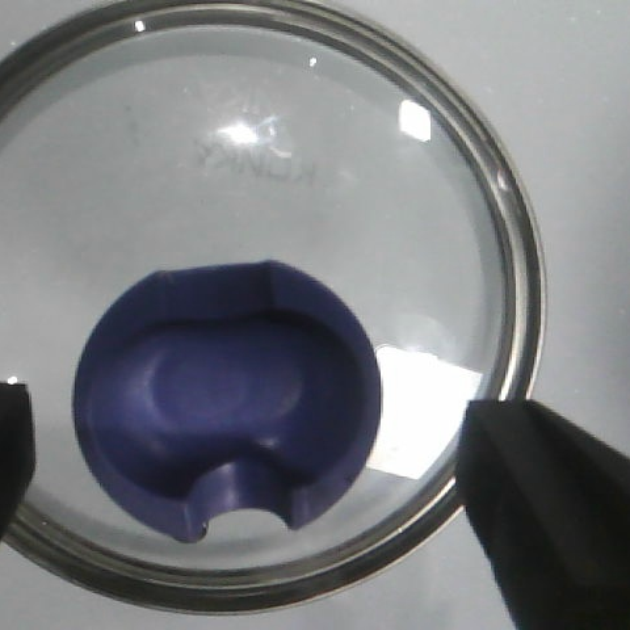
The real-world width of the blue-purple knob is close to 0.060 meters.
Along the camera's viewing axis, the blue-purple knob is 0.133 meters out.
